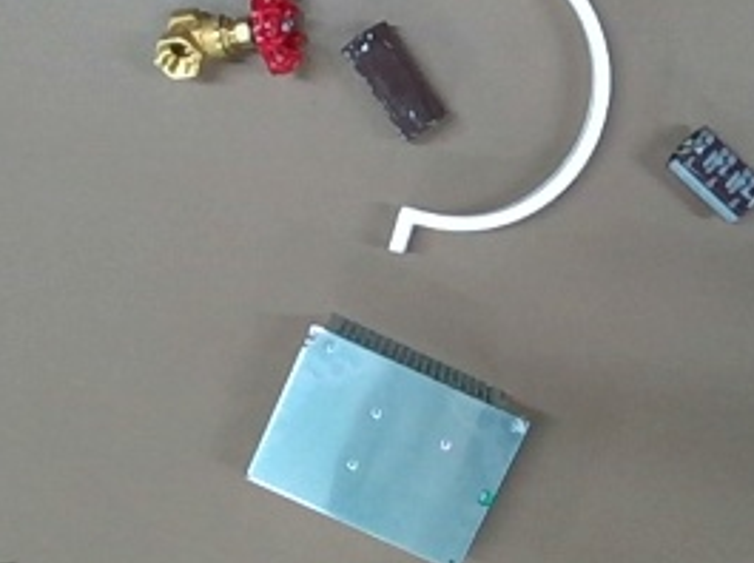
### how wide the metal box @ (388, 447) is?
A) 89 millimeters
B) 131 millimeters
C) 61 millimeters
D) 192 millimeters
B

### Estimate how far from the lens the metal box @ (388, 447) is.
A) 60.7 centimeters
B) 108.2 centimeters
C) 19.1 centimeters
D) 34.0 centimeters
A

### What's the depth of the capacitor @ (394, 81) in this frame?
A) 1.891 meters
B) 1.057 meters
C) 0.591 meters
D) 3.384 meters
C

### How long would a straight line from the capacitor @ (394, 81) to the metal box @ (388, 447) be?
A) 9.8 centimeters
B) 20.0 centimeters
B

